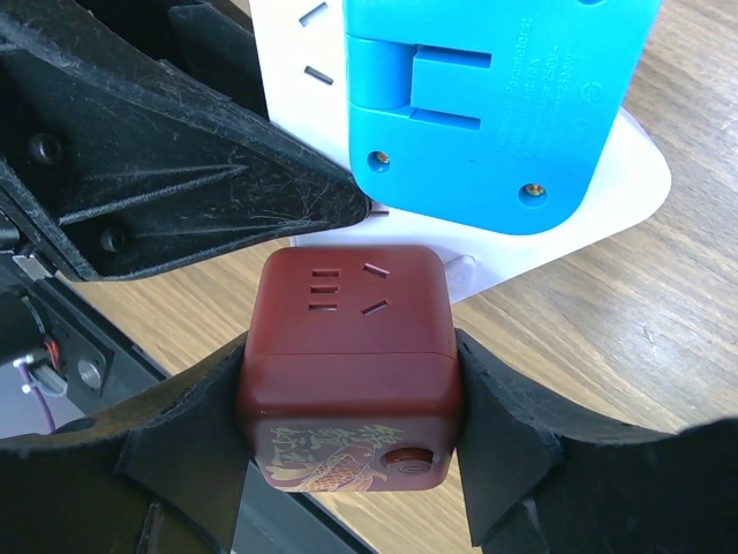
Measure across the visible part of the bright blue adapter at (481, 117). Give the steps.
Physical size ≈ 5.2 cm
Opposite edges: (349, 117), (615, 117)
Size in pixels = 615 − 349 = 266 px
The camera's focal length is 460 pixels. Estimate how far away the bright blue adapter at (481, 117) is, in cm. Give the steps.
Distance from the camera = focal length × physical size / size in pixels = 460 × 5.2 / 266 = 9.0 cm
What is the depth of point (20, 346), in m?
0.402
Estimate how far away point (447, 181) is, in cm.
10.1
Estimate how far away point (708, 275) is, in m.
0.188
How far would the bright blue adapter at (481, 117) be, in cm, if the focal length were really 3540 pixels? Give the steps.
Distance from the camera = focal length × physical size / size in pixels = 3540 × 5.2 / 266 = 69.2 cm
